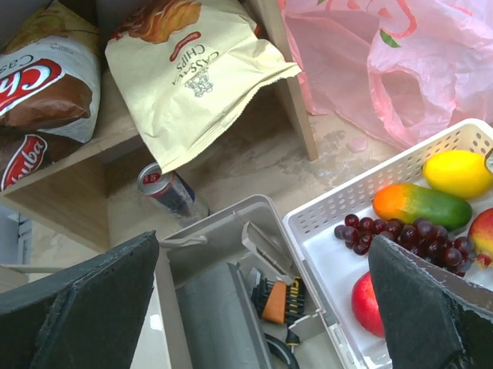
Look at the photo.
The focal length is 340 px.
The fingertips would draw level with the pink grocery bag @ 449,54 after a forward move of 321 mm.
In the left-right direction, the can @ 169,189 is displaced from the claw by 141 mm left.
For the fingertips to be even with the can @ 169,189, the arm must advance 220 mm.
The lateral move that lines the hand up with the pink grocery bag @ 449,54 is 217 mm right.
